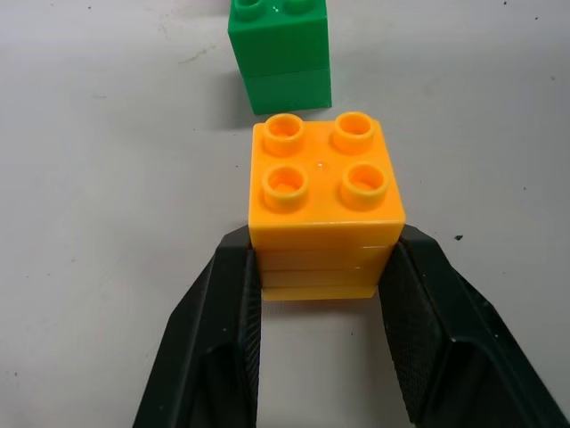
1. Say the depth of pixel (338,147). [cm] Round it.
approximately 8cm
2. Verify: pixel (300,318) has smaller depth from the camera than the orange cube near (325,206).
no
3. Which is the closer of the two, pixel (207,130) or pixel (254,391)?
pixel (254,391)
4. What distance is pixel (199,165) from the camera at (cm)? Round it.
approximately 14cm
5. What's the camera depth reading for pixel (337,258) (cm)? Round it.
approximately 8cm
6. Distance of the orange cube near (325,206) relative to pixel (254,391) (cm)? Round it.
approximately 4cm
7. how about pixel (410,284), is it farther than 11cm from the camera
no
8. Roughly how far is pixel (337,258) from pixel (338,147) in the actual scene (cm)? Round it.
approximately 3cm
